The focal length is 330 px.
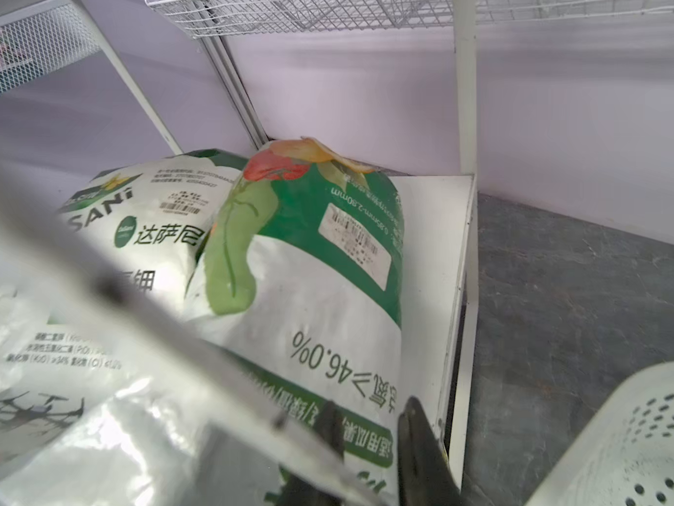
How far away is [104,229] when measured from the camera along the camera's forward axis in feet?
0.72

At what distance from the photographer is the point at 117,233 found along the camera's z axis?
0.22 m

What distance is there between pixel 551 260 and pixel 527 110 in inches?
6.35

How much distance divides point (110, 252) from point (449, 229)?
0.671 feet

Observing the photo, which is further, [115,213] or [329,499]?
[115,213]

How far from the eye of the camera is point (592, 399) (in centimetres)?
26.9

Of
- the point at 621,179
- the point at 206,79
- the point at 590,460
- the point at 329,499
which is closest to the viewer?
the point at 329,499

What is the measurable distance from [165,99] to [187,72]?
0.06 meters

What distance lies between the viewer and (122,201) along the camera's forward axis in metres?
0.23

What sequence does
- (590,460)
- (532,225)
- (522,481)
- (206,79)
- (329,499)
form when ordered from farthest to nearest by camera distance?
(206,79) > (532,225) > (522,481) > (590,460) > (329,499)

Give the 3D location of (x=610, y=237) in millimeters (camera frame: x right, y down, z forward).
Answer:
(315, -16, 350)

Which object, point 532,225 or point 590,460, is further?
point 532,225

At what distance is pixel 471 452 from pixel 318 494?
263 mm

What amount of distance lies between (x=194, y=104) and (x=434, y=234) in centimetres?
62.6

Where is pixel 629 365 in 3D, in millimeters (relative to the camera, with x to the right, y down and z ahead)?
(260, 93, 275)

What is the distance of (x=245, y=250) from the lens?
161 mm

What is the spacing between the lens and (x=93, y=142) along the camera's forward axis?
58.3cm

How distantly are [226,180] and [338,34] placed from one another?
35.0 cm

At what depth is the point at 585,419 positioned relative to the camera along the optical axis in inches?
10.34

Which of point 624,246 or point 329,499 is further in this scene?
point 624,246

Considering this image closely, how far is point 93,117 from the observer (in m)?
0.57

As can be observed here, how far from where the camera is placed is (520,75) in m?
0.33

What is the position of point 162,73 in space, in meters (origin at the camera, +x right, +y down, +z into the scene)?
(-0.314, -0.306, 0.613)
